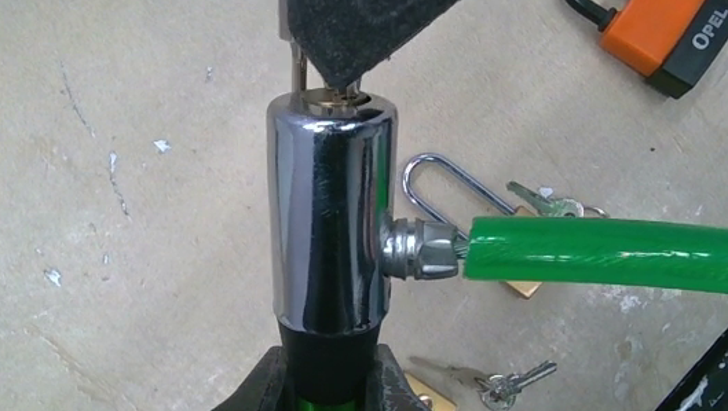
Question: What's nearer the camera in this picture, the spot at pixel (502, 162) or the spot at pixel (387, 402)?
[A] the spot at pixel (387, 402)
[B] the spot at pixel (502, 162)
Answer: [A]

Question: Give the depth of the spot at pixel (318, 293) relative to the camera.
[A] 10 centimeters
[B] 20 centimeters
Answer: [A]

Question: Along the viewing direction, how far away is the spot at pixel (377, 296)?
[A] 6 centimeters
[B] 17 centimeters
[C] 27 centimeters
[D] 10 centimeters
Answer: [D]

